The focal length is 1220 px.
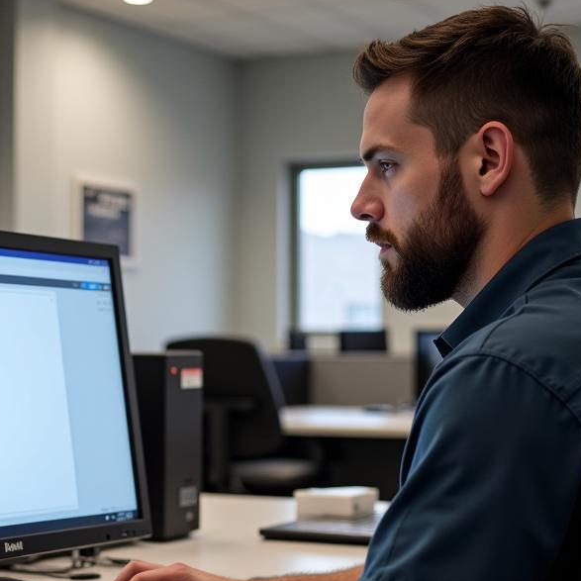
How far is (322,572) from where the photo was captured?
1.52 metres

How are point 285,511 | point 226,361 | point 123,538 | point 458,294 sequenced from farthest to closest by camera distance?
point 226,361, point 285,511, point 123,538, point 458,294

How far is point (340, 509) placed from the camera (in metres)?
2.11

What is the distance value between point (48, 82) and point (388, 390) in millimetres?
2469

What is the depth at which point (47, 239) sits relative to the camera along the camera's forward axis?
1.41 metres

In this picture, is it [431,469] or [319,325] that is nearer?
[431,469]

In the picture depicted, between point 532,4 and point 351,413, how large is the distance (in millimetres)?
2780

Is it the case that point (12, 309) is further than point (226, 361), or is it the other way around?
point (226, 361)

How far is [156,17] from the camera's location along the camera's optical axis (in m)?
7.16

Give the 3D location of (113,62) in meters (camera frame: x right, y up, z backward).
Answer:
(-1.03, 1.33, -7.18)

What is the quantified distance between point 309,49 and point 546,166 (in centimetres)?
708

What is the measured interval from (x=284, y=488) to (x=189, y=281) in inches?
125

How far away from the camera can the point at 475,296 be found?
3.87ft

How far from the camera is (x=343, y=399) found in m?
5.84

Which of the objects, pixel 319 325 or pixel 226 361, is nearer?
pixel 226 361

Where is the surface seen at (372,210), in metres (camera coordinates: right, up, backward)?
(0.08, 0.08, -1.25)

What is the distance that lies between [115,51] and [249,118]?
145cm

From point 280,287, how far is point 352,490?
20.3ft

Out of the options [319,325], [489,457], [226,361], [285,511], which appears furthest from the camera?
[319,325]

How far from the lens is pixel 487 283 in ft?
3.83

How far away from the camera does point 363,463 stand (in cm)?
511

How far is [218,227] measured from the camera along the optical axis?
8.18 m

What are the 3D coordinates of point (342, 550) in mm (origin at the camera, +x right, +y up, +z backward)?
(81, -403, -1879)
